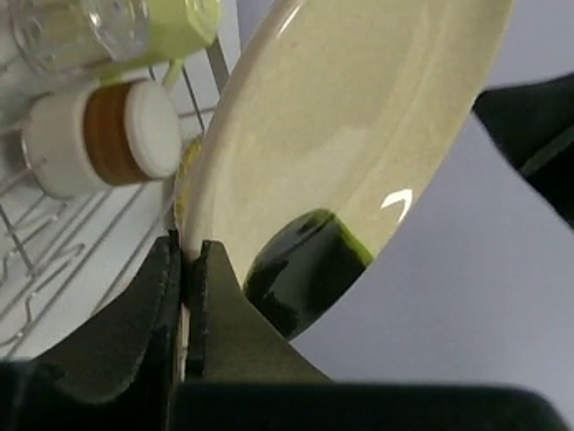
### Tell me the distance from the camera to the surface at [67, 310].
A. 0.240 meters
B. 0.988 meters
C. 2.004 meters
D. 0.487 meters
D

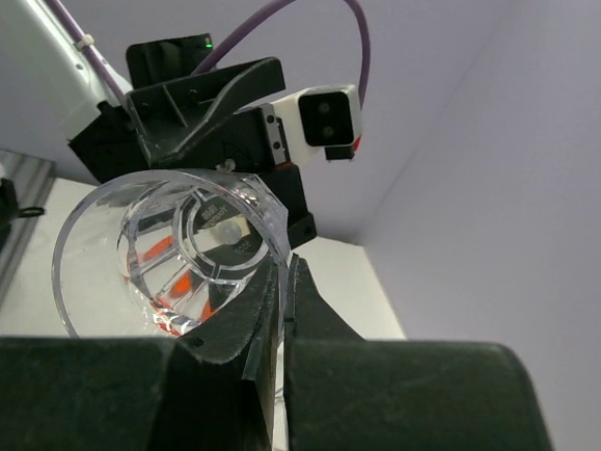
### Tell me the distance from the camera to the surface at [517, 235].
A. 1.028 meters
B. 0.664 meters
B

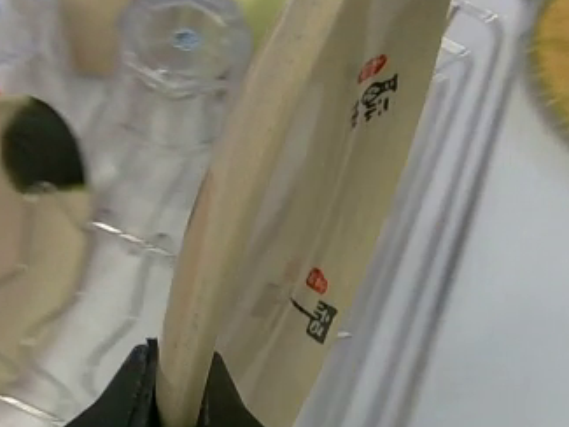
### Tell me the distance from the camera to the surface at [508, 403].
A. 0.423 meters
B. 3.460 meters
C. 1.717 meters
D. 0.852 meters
A

